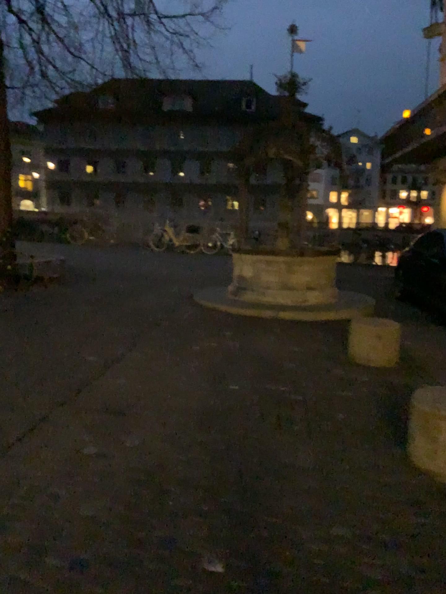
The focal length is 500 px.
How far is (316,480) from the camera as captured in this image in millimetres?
2607

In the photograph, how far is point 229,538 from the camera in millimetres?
2082

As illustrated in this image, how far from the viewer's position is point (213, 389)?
3963 millimetres

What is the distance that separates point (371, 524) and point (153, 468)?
3.66 ft

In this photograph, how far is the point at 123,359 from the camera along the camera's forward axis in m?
4.61

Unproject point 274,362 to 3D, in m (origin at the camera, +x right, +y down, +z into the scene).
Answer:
(0.50, 0.69, 4.81)

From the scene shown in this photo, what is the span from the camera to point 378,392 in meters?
4.08

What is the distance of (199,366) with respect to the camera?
4.54 meters

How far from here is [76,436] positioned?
2986 millimetres

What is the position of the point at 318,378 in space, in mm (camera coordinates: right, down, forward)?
(846, 772, 4375)

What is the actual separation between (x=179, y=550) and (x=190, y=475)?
60 centimetres

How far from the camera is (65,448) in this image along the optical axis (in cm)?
283

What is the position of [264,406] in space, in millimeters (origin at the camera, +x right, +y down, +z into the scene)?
(315, 852, 3664)

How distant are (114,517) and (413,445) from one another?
5.40ft

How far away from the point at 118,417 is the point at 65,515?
1119 millimetres

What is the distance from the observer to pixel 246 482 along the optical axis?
2549 millimetres

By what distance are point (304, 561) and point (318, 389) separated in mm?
2172
